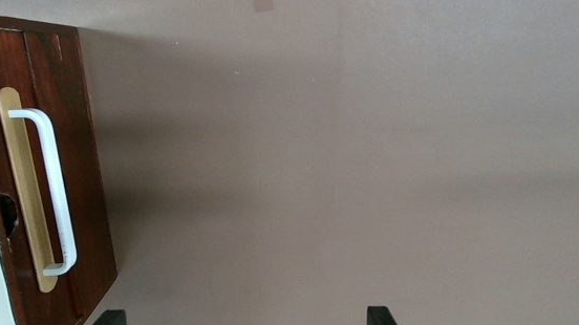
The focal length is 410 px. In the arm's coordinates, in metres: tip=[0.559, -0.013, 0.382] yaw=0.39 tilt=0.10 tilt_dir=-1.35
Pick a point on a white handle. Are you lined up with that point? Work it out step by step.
White handle: at (46, 133)
Where the gripper would land: (268, 128)
Gap right in the picture ≈ -0.201 m
Gap up in the picture ≈ 0.025 m
Picture right, in the arm's axes = (cos(yaw), sin(yaw)) = (cos(0.39), sin(0.39)) = (0.925, 0.380)
Picture up, in the arm's axes = (-sin(yaw), cos(yaw)) = (-0.380, 0.925)
Move = gap right × picture right + gap up × picture up = -0.201 × (0.925, 0.380) + 0.025 × (-0.380, 0.925) = (-0.195, -0.053) m
Target = tip + move = (0.559, -0.013) + (-0.195, -0.053) = (0.364, -0.066) m
Length of the move = √((-0.195)² + (-0.053)²) = 0.202 m
Lined up (within 0.02 m)? 0.202 ≥ 0.02, so no
